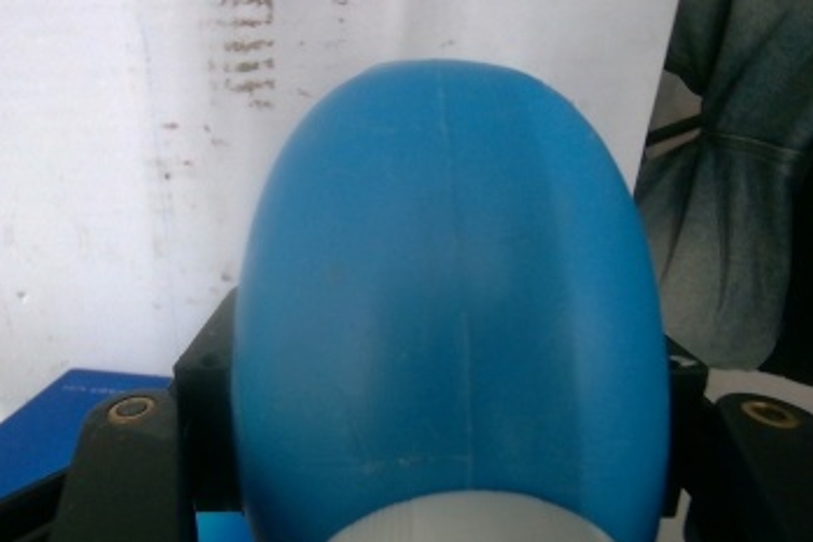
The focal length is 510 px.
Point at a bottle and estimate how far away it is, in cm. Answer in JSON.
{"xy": [448, 305], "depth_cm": 6.5}
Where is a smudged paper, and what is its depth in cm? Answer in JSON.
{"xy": [47, 175], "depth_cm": 33.2}
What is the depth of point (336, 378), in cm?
6.5
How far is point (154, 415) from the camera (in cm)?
7.2
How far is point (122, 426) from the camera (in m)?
0.069
